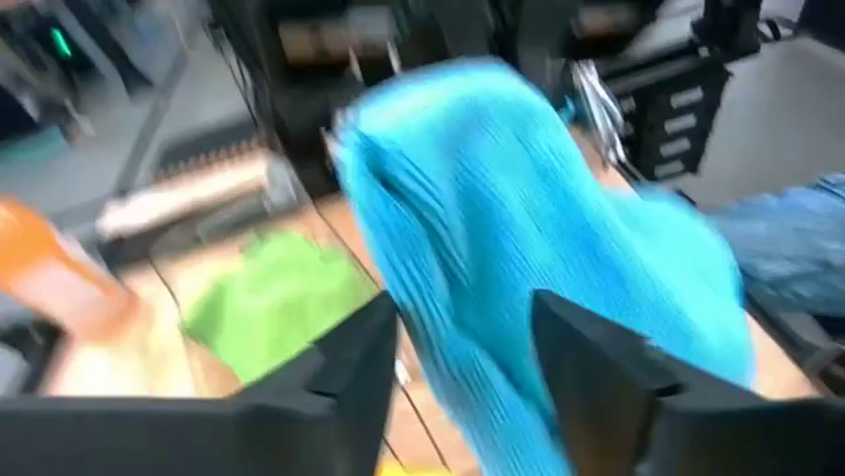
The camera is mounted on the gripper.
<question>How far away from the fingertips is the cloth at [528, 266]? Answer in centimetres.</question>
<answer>2.9cm</answer>
